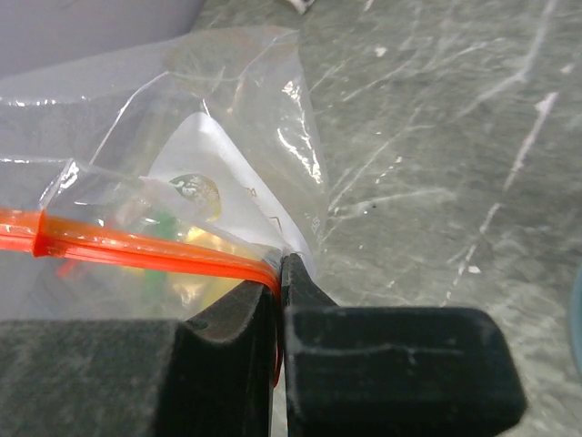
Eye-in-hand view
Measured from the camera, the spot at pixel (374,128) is 386 millimetres away.
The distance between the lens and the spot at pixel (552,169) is 306 millimetres.
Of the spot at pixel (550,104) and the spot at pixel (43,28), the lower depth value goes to the spot at pixel (550,104).
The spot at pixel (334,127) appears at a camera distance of 408 millimetres.
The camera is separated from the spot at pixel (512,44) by 344 millimetres.
